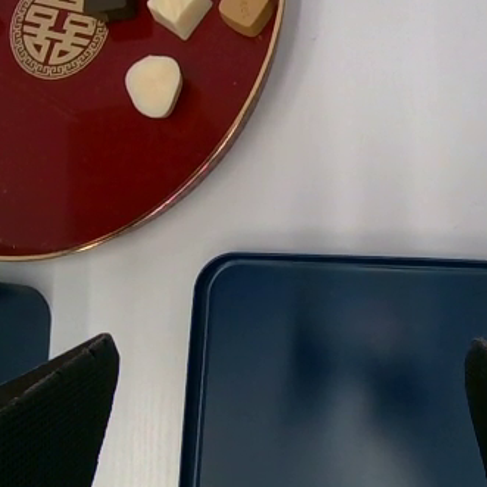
Packing a shelf left to right in the order shown in the photo, does the white cube @ (177, 5) go in before or after the gold emblem?
Answer: after
Which side of the white cube @ (177, 5) is the inner side, facing the gold emblem, in the image, right or left?
Answer: left
